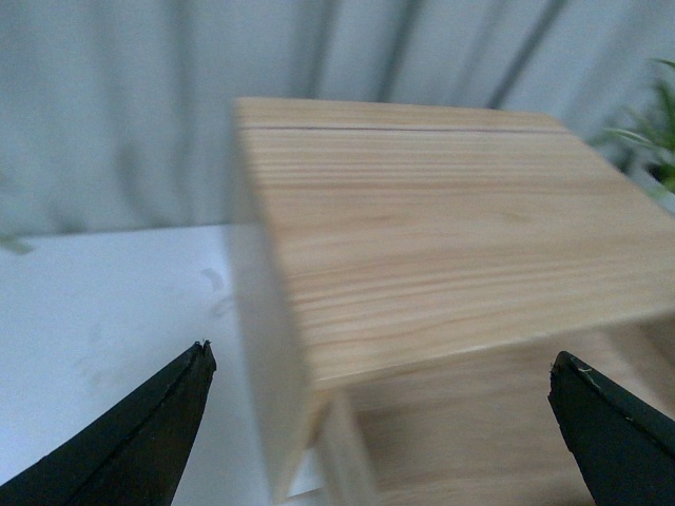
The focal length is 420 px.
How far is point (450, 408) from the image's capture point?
304mm

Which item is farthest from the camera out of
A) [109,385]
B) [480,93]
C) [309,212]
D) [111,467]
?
[480,93]

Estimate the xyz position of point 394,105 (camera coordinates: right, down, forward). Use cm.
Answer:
(5.6, -15.0, 41.0)

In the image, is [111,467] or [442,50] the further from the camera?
[442,50]

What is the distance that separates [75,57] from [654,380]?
1.769ft

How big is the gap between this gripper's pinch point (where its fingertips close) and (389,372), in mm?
102

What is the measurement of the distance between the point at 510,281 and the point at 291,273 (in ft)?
0.436

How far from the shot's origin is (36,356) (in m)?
0.375

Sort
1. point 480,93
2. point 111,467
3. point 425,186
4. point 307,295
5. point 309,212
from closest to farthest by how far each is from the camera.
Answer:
point 111,467 < point 307,295 < point 309,212 < point 425,186 < point 480,93

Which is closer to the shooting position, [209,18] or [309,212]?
[309,212]

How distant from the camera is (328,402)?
0.205 m

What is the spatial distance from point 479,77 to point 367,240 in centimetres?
29.8

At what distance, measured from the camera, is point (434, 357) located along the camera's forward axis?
0.202 m

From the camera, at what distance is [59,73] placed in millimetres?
348

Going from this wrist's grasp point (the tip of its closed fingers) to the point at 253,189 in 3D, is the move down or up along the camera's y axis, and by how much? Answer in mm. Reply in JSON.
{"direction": "up", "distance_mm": 67}

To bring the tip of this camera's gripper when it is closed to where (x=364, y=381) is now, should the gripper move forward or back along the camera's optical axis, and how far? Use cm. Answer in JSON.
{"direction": "forward", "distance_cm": 9.3}

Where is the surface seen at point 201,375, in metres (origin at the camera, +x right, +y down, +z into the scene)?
(-0.031, 0.027, 0.096)

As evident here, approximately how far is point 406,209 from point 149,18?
0.261 metres

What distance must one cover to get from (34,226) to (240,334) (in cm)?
26.6

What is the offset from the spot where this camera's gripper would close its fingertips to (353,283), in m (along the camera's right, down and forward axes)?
(0.000, -0.009, 0.124)

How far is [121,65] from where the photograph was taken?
35.7 centimetres

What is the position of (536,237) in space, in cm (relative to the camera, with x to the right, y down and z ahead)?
(13.9, -1.5, 29.2)

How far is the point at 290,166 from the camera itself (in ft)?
0.956

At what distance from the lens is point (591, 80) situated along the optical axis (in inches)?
19.99

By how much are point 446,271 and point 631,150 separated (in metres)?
0.576

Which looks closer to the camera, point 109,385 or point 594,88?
point 109,385

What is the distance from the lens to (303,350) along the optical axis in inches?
7.75
